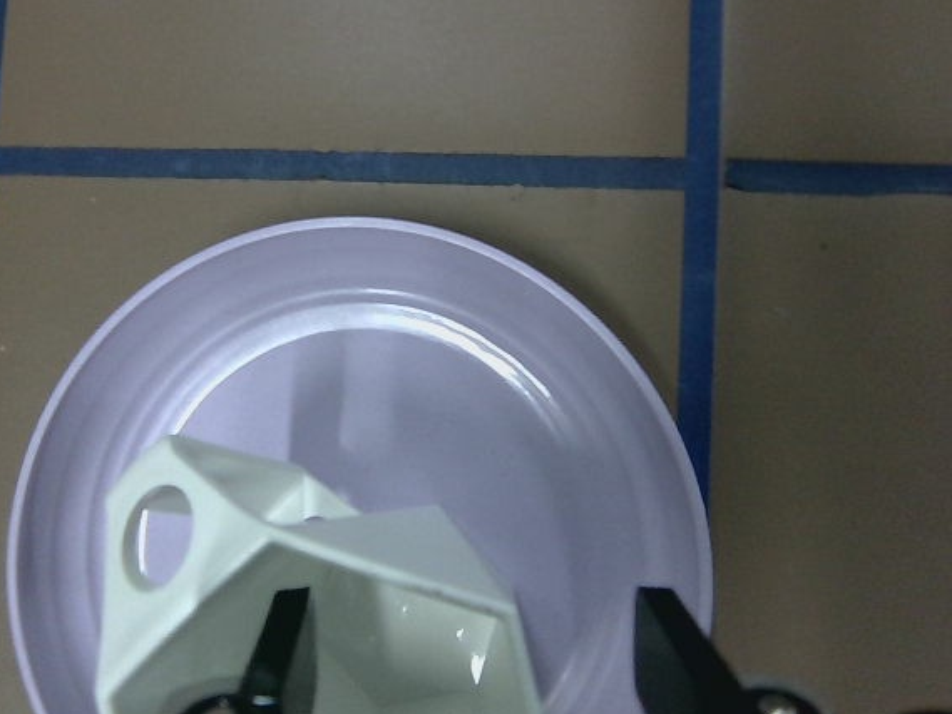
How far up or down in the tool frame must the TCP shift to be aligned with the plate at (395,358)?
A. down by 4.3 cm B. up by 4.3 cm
B

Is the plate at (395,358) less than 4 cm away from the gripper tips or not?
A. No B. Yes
A

